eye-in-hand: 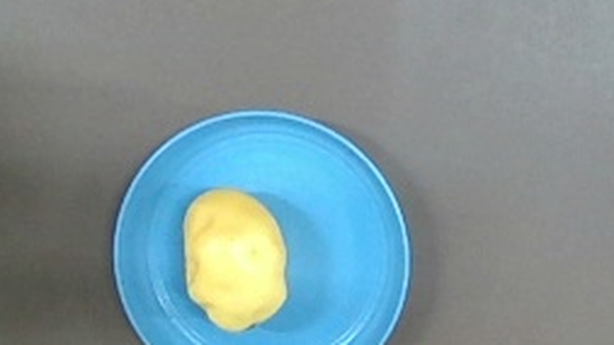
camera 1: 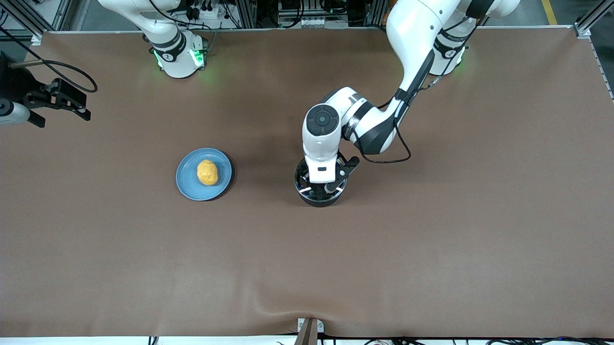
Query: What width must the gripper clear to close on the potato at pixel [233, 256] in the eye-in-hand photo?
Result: approximately 66 millimetres
